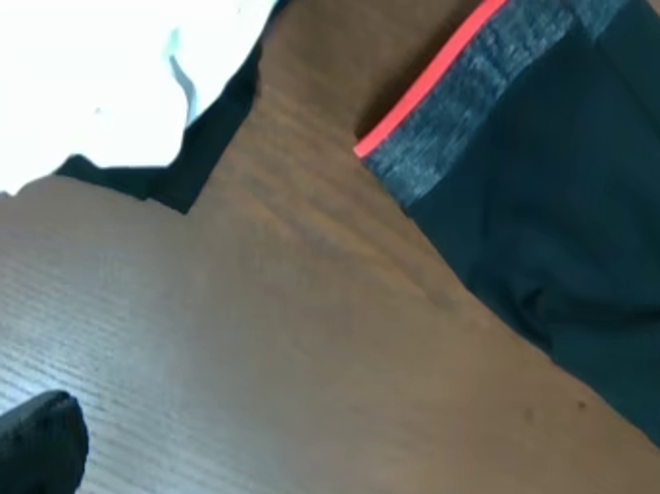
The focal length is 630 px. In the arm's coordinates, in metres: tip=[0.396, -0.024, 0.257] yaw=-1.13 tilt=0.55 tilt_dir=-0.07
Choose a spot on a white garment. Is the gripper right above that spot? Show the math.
White garment: pixel (10, 10)
Going straight down, the gripper lands at: (241, 269)
Gap right in the image ≈ -0.099 m
Gap up in the image ≈ 0.113 m
Image right, in the arm's axes = (cos(yaw), sin(yaw)) = (cos(-1.13), sin(-1.13)) = (0.427, -0.904)
Image up, in the arm's axes = (-sin(yaw), cos(yaw)) = (0.904, 0.427)
Move = gap right × image right + gap up × image up = -0.099 × (0.427, -0.904) + 0.113 × (0.904, 0.427) = (0.060, 0.138) m
Goal = tip + move = (0.396, -0.024) + (0.060, 0.138) = (0.456, 0.114) m
Distance to move = √(0.060² + 0.138²) = 0.150 m
Lined up (within 0.02 m)? 0.150 ≥ 0.02, so no
